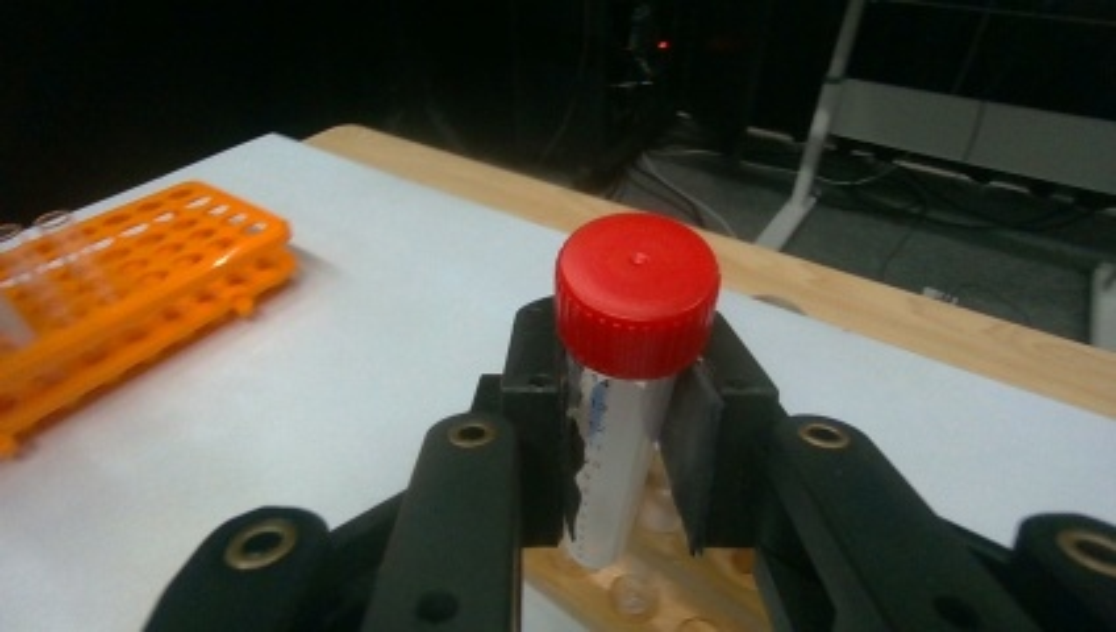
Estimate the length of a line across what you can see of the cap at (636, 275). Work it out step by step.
Physical size ≈ 2.2 cm
Opposite edges: (636, 214), (636, 377)
Size in the image = 377 - 214 = 163 px
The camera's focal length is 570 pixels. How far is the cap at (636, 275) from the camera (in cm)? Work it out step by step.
Depth = focal length × physical size / size in the image = 570 × 2.2 / 163 = 7.7 cm
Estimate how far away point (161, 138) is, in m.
1.065
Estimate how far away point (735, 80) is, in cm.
160.5
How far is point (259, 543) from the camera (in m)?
0.057
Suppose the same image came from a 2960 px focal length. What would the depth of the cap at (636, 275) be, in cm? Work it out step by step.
Depth = focal length × physical size / size in the image = 2960 × 2.2 / 163 = 40.0 cm
